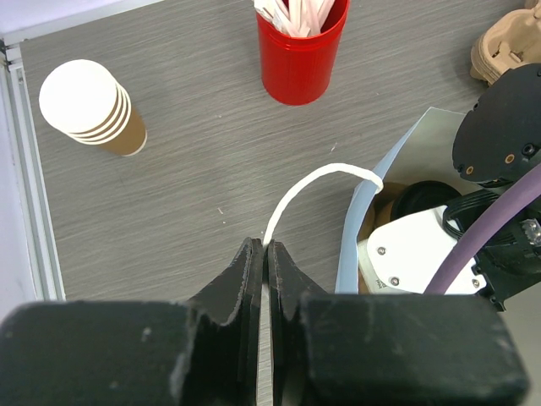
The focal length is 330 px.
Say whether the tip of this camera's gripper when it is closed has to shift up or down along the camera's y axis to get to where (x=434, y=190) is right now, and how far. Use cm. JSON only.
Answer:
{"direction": "up", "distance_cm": 3.3}

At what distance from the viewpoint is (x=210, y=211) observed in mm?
478

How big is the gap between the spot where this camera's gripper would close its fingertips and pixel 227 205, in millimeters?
335

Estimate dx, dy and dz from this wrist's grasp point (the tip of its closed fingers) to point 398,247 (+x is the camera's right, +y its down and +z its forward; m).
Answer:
(0.085, 0.009, 0.063)

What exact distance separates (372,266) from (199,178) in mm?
332

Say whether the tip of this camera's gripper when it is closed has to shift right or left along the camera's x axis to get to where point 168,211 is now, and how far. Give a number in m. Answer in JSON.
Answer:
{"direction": "left", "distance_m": 0.145}

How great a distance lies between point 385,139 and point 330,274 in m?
0.21

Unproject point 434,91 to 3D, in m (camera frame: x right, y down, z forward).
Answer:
(0.249, -0.172, 0.501)

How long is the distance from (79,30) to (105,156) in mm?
224

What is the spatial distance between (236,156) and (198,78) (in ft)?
0.47

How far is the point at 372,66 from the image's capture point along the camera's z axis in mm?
511

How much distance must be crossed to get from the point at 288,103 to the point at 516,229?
0.36 m

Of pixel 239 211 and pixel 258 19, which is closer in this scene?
pixel 258 19

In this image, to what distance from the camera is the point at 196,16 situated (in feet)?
1.76

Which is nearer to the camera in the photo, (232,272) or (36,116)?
(232,272)

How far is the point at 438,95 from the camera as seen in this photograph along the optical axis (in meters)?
0.50

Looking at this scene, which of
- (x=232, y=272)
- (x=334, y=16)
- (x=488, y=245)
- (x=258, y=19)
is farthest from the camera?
(x=334, y=16)

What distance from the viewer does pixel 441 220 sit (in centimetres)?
22.4

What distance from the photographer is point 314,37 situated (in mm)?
355

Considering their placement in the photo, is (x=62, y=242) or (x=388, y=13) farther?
(x=388, y=13)

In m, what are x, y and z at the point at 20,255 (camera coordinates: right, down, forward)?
(-0.383, 0.078, 0.501)

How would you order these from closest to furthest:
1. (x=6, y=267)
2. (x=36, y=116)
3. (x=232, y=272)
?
(x=232, y=272) → (x=6, y=267) → (x=36, y=116)

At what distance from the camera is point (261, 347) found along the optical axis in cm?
44.2

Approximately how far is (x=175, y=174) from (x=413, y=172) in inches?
12.76

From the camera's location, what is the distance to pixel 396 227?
0.22 metres

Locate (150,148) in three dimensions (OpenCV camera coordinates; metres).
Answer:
(-0.181, -0.085, 0.497)

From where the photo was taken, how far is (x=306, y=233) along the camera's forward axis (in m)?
0.47
